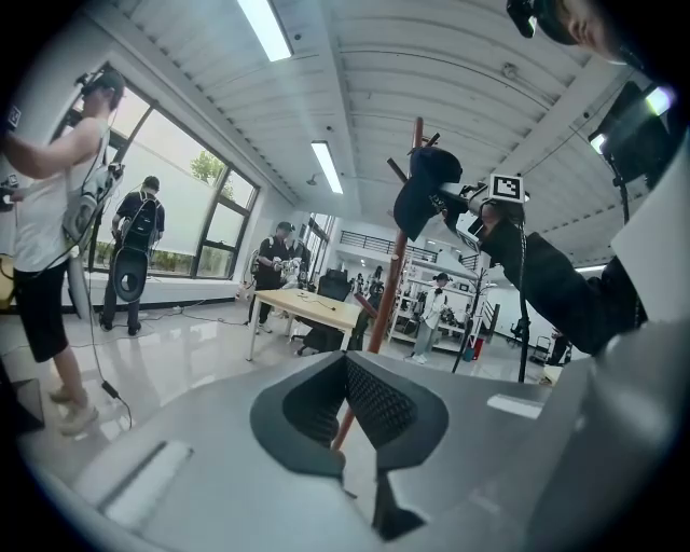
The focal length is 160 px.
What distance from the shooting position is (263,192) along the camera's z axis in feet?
10.32

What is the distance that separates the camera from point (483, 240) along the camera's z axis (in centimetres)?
23.1

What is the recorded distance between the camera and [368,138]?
5.581 ft

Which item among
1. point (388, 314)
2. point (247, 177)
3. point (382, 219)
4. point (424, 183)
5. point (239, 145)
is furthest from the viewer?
point (382, 219)

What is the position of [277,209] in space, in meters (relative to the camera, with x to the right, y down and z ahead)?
(-1.608, -1.570, 3.648)

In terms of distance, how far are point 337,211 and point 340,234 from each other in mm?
995

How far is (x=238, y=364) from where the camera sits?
134.0cm

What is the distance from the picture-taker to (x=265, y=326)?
240.1cm

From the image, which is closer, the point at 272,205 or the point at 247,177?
the point at 247,177

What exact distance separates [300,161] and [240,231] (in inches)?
74.81

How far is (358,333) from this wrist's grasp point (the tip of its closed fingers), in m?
1.44

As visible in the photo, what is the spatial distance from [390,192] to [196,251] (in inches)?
145.67

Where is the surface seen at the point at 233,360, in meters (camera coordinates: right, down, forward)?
(-1.136, 0.896, 1.370)

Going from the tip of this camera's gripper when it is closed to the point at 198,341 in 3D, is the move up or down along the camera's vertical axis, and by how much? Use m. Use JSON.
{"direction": "down", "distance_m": 0.716}

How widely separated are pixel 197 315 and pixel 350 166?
319.2cm

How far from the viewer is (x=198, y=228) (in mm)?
2193

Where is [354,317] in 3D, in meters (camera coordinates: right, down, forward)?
(0.100, 0.416, 1.515)

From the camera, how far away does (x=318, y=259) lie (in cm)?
508.5

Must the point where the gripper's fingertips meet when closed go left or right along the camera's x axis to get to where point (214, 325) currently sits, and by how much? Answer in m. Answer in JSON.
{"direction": "left", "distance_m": 1.833}

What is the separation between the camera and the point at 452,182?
1.069ft

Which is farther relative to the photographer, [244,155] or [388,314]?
[244,155]

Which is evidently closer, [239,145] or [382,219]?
[239,145]

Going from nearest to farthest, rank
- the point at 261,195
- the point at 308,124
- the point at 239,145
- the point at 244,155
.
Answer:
1. the point at 308,124
2. the point at 239,145
3. the point at 244,155
4. the point at 261,195

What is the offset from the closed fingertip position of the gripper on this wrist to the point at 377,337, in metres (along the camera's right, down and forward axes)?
(0.086, 0.122, 0.313)

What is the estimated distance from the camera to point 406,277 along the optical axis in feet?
10.81

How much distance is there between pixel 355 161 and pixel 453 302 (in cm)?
367.3

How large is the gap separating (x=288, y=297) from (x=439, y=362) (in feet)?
9.22
